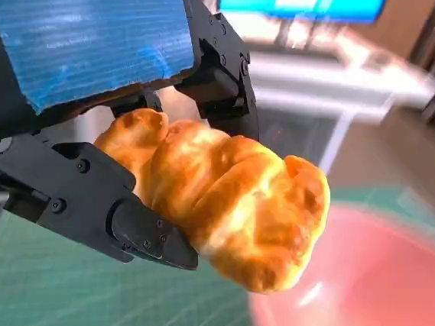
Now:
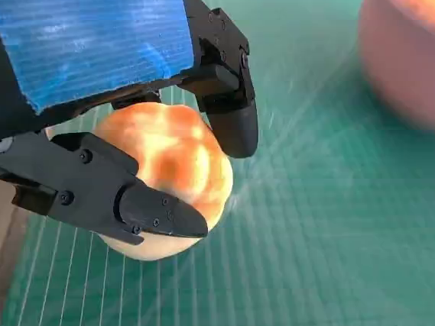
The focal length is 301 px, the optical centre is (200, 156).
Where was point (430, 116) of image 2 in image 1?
out of view
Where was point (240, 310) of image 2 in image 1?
out of view
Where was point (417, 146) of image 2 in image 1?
out of view
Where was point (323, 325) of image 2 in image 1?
out of view
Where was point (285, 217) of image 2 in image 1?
out of view
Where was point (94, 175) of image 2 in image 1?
on the gripper
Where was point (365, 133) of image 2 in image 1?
out of view
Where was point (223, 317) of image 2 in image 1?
out of view
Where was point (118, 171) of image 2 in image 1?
on the gripper
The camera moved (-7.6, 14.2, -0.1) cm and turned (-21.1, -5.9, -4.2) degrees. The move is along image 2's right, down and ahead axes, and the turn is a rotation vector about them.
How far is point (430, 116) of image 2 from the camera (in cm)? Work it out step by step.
In image 1: out of view, so can't triangulate
Estimated depth ~ 20.8 cm
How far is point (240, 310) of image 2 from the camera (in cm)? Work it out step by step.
In image 1: out of view, so can't triangulate
Estimated depth ~ 16.1 cm
